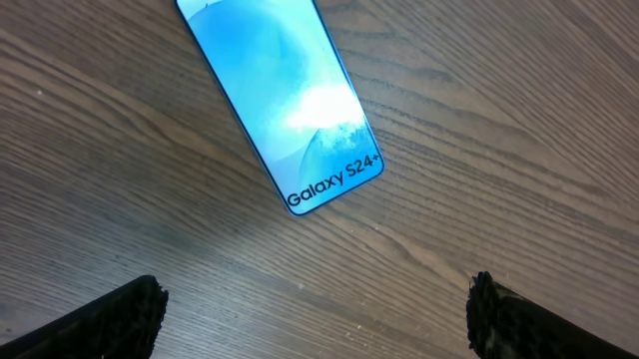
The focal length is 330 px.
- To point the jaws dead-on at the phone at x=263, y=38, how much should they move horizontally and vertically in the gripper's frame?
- Correction is 34 millimetres to the left and 63 millimetres up.
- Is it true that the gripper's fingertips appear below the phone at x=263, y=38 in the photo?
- Yes.
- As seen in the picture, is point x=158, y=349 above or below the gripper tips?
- Point x=158, y=349 appears below the gripper tips in the picture.
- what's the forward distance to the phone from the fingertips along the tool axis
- Roughly 140 millimetres.
